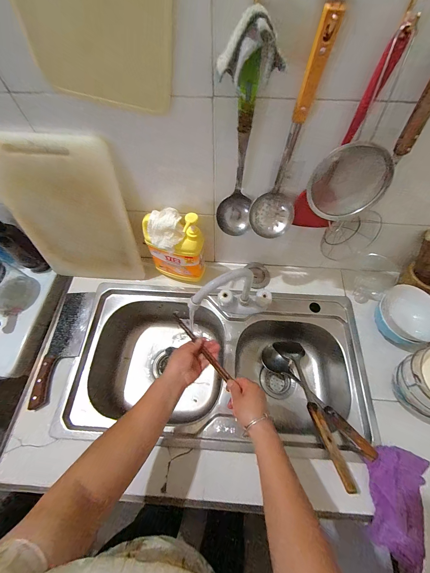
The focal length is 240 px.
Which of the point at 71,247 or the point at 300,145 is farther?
the point at 71,247

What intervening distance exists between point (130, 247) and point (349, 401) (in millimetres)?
690

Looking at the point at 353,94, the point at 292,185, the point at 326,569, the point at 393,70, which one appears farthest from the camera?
the point at 292,185

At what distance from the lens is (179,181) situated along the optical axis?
0.57 meters

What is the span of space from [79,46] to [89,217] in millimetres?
339

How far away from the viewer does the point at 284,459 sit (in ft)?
1.20

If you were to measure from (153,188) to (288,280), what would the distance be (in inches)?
18.05

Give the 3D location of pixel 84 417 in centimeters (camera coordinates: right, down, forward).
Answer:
(-32.0, 32.1, 59.0)

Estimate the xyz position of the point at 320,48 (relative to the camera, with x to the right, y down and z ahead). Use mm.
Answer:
(130, -293, 296)

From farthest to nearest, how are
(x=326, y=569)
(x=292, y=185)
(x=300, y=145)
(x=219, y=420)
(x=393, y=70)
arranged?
(x=219, y=420), (x=292, y=185), (x=300, y=145), (x=393, y=70), (x=326, y=569)

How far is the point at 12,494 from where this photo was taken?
0.52 meters

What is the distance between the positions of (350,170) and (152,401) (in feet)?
1.78

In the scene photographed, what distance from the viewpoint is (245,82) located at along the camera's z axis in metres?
0.33

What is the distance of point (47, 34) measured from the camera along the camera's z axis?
32.4cm

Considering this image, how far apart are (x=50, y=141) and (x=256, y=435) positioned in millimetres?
633

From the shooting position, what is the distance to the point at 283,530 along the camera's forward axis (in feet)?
1.04

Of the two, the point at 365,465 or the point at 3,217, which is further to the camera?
the point at 3,217

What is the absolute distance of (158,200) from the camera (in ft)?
1.93

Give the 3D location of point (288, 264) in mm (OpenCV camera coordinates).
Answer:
(236, -70, 773)

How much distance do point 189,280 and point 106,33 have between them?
1.651ft

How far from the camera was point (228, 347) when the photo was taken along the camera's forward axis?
2.147ft

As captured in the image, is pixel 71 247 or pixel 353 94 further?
pixel 71 247

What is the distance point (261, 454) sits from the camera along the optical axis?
381mm
